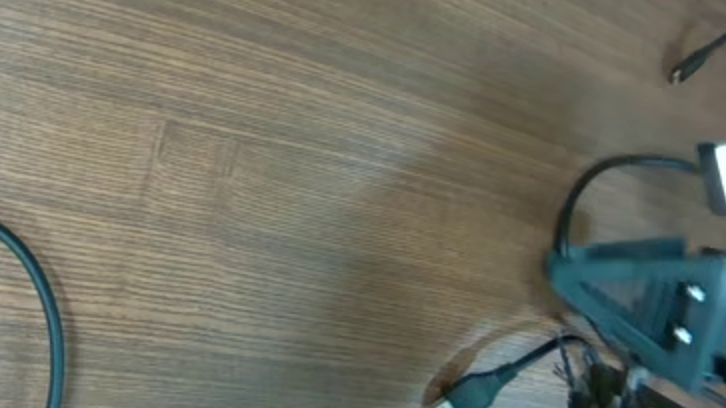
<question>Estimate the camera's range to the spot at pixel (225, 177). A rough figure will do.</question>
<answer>309 millimeters</answer>
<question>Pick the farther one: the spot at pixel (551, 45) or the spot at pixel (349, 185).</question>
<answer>The spot at pixel (551, 45)</answer>
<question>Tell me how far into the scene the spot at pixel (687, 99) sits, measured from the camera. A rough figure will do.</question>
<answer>492 millimeters</answer>
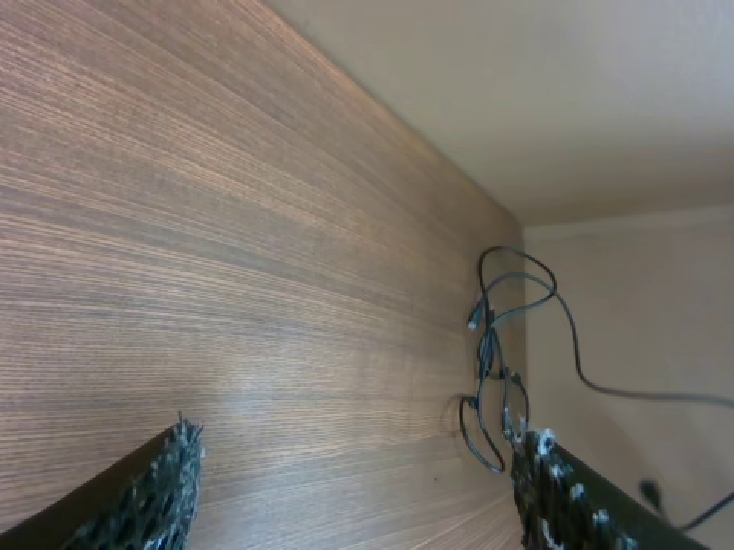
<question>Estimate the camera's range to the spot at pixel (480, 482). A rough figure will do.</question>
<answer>744 millimeters</answer>
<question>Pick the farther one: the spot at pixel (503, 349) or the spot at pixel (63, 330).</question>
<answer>The spot at pixel (503, 349)</answer>
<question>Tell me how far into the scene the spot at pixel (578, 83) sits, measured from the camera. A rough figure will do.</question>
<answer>534 millimeters</answer>
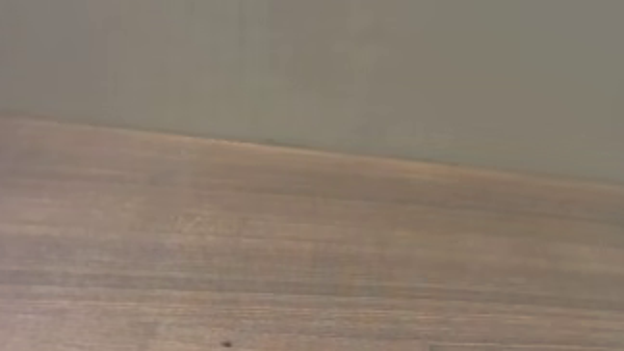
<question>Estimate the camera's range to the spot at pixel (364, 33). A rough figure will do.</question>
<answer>585 millimeters</answer>
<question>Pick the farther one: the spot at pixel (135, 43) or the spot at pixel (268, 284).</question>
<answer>The spot at pixel (135, 43)</answer>
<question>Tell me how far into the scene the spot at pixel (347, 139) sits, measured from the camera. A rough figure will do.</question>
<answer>629 millimeters</answer>
